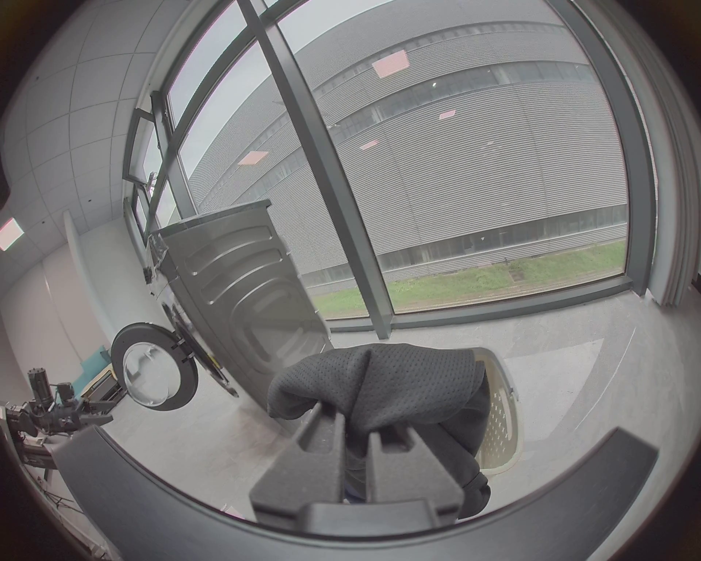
> the camera and the spot at pixel (236, 370) more than 200 mm apart?
yes
> the camera and the spot at pixel (329, 107) more than 400 mm apart?
yes
> the camera and the spot at pixel (282, 434) more than 340 mm apart?
yes
